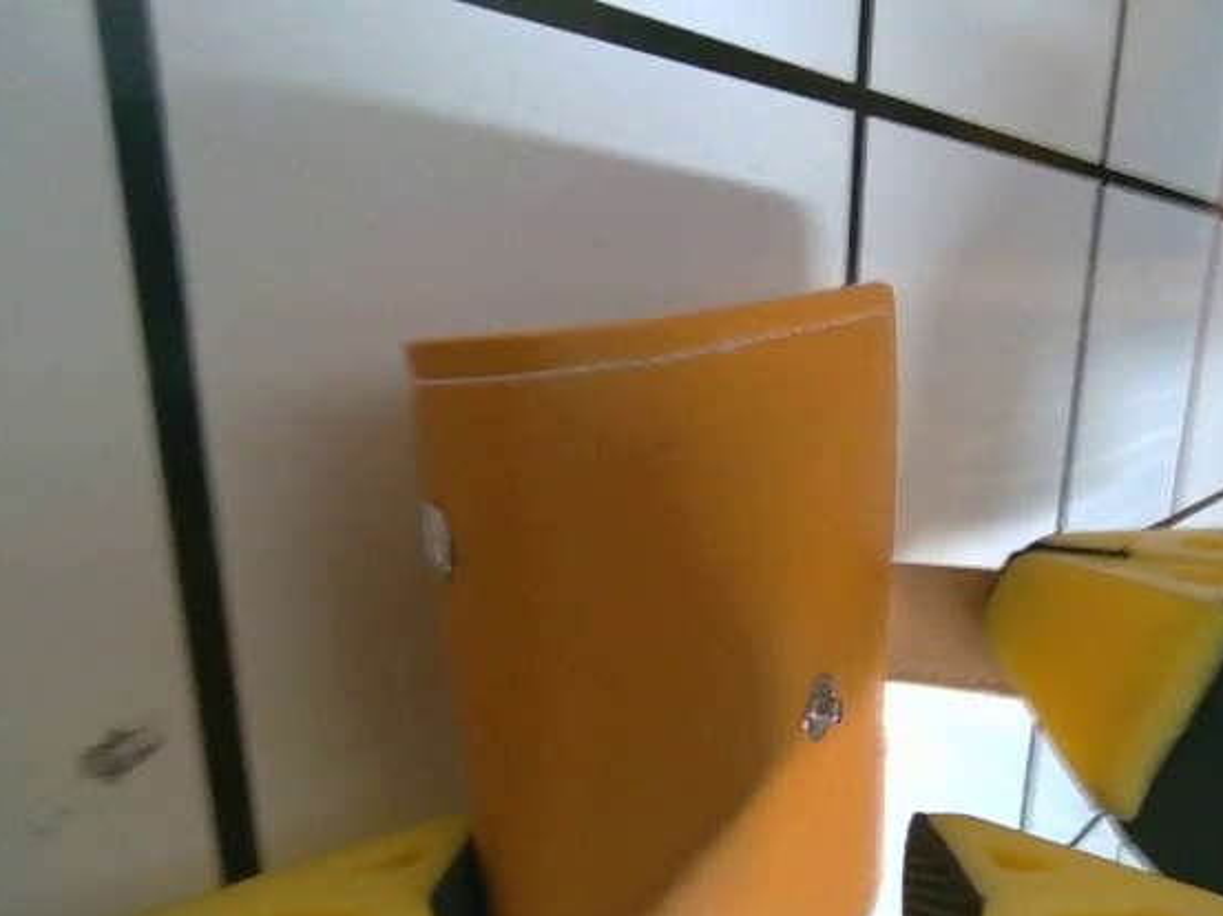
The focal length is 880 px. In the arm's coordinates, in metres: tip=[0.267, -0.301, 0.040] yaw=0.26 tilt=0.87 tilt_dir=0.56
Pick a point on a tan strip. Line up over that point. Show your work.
Tan strip: pixel (943, 631)
Spot straight below the gripper: (698, 849)
Error right in the picture ≈ 0.071 m
Error up in the picture ≈ 0.004 m
Picture right, in the arm's axes = (cos(yaw), sin(yaw)) = (cos(0.26), sin(0.26)) = (0.966, 0.257)
Picture up, in the arm's axes = (-sin(yaw), cos(yaw)) = (-0.257, 0.966)
Move = error right × picture right + error up × picture up = 0.071 × (0.966, 0.257) + 0.004 × (-0.257, 0.966) = (0.068, 0.022) m
Goal = tip + move = (0.267, -0.301) + (0.068, 0.022) = (0.335, -0.279) m
Distance to move = √(0.068² + 0.022²) = 0.071 m
Lined up already (within 0.02 m)? 0.071 ≥ 0.02, so no
